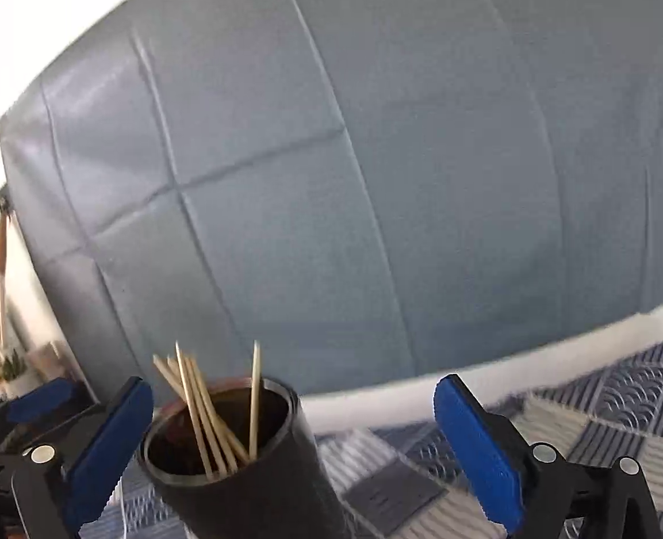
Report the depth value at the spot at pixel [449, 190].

13.7 in

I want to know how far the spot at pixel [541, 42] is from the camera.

11.0 in

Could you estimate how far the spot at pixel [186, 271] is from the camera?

16.5 in

